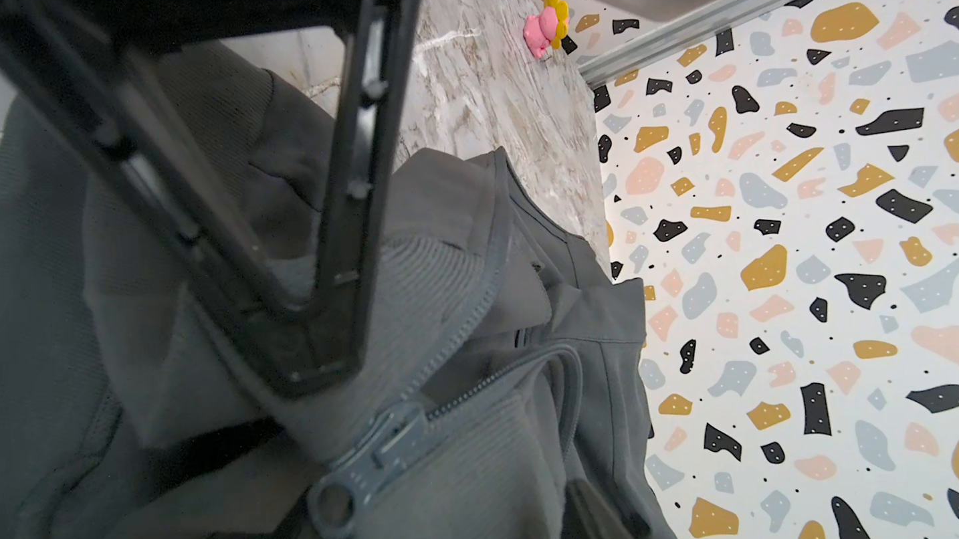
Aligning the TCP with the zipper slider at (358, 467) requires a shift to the left.
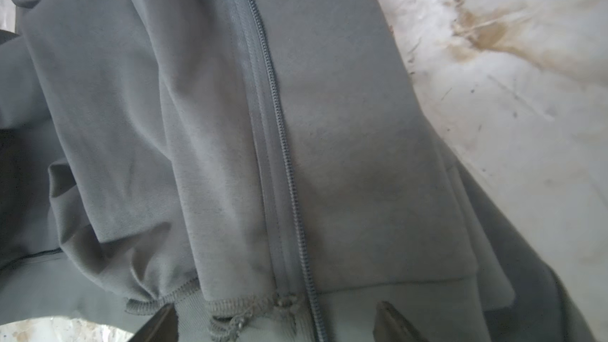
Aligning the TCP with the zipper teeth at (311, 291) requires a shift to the right.
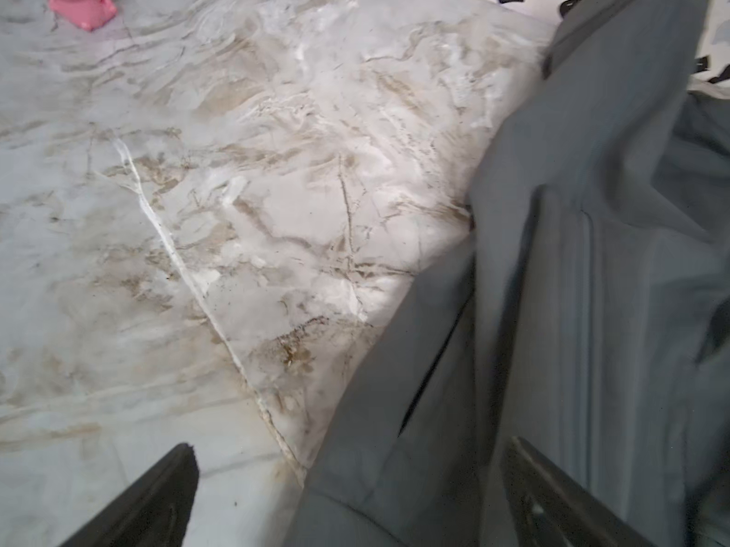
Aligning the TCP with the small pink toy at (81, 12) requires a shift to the left.
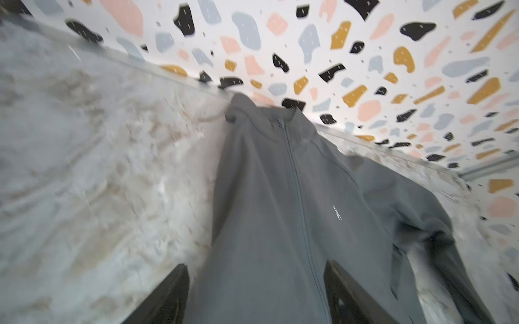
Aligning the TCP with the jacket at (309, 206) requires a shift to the right.
